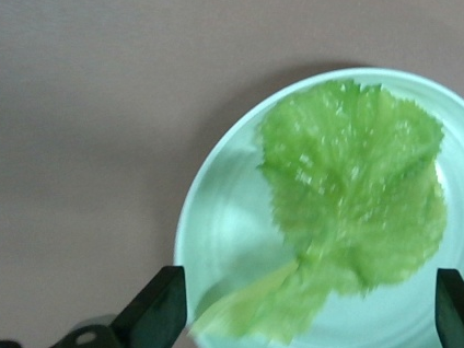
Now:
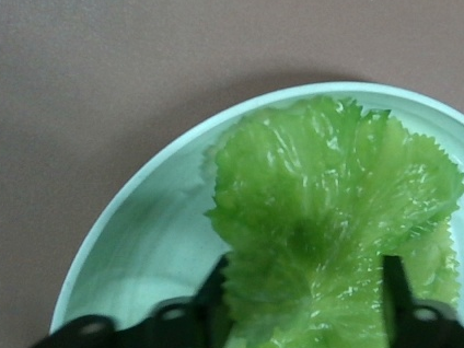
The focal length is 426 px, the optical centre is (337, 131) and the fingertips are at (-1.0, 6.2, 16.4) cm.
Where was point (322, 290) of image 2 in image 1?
[346, 216]
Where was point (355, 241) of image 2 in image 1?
[365, 180]
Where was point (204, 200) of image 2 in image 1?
[258, 161]
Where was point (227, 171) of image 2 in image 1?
[270, 138]
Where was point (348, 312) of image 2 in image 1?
[366, 230]
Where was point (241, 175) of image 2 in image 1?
[279, 140]
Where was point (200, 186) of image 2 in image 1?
[254, 152]
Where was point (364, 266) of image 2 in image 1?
[374, 198]
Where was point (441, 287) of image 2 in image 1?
[433, 209]
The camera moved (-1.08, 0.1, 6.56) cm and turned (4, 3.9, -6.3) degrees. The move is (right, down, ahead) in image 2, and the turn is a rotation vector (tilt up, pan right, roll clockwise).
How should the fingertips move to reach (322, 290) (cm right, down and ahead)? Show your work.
Match in image 1: (346, 216)
Lens distortion: small
Corrected for the turn = (346, 216) rotated by (-4, -3.9, 6.3) degrees = (306, 246)
Shift in y = 246 − 290 = -44 px
Pixels from centre = 246 − 131 = 115 px
Depth = (focal length × move down − pixels from centre × move ahead) / shift = (426 × 0.1 − 115 × 6.56) / (-44) = (42.6 − 754.4) / (-44) = -711.8 / (-44) = 16.2 cm
Right of the camera = (x − centre x) × depth / focal length = (322 − 337) × 16.2 / 426 = -0.6 cm
Down from the camera = (y − centre y) × depth / focal length = (290 − 131) × 16.2 / 426 = 6.0 cm
From the fingertips = (right, down, depth) − fingertips = (-0.6, 6.0, 16.2) − (-1.0, 6.2, 16.4) = (0.4, -0.2, -0.2) cm
Would the fingertips close on that exact spot? yes
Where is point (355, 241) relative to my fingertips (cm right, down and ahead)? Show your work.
Match in image 1: (365, 180)
Lens distortion: small
Corrected for the turn = (365, 180) rotated by (-4, -3.9, 6.3) degrees = (329, 211)
Shift in y = 211 − 241 = -30 px
Pixels from centre = 211 − 131 = 80 px
Depth = (focal length × move down − pixels from centre × move ahead) / shift = (426 × 0.1 − 80 × 6.56) / (-30) = (42.6 − 524.8) / (-30) = -482.2 / (-30) = 16.1 cm
Right of the camera = (x − centre x) × depth / focal length = (355 − 337) × 16.1 / 426 = 0.7 cm
Down from the camera = (y − centre y) × depth / focal length = (241 − 131) × 16.1 / 426 = 4.2 cm
From the fingertips = (right, down, depth) − fingertips = (0.7, 4.2, 16.1) − (-1.0, 6.2, 16.4) = (1.7, -2.0, -0.3) cm
Would the fingertips close on that exact spot? no
